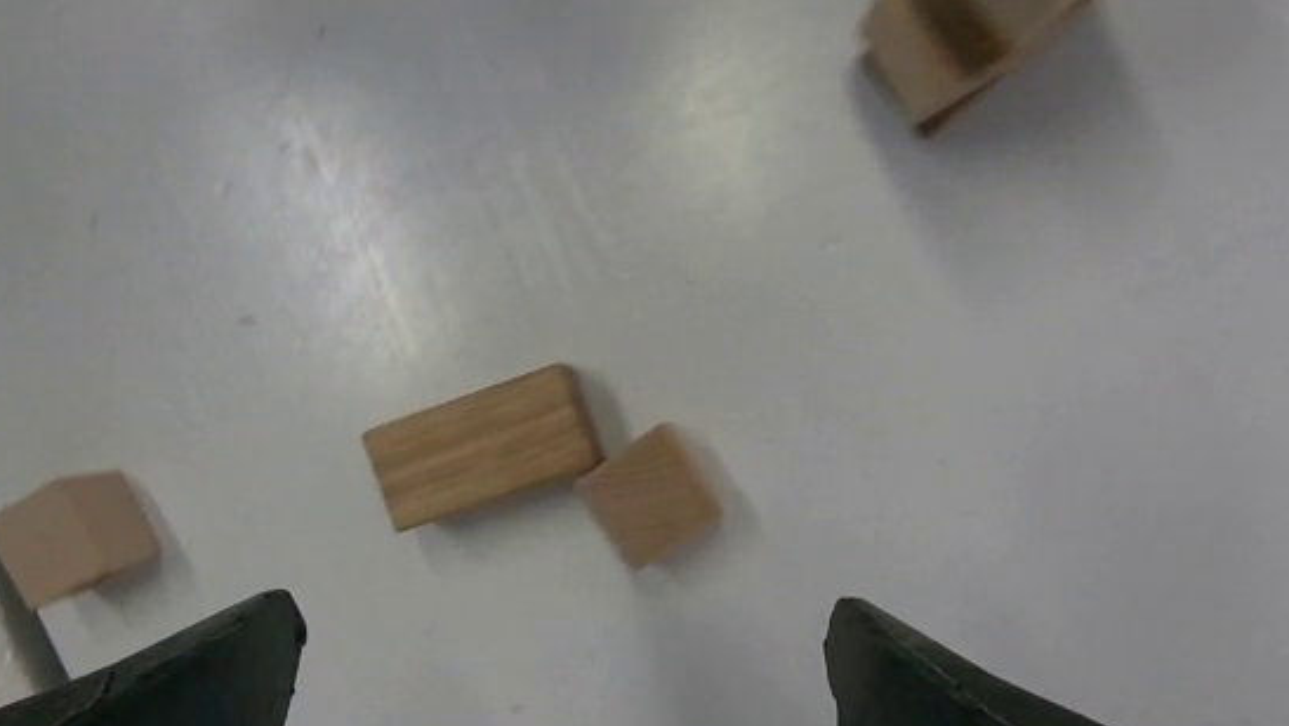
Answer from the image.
Question: If I drag the small cube @ x=646, y=493 straight away from the tower, which way does it move in the image, left or right?
(A) left
(B) right
Answer: (A) left

Question: If the tower and the long block @ x=484, y=446 traded places, would the tower end up to the right or left of the long block @ x=484, y=446?
(A) left
(B) right
Answer: (A) left

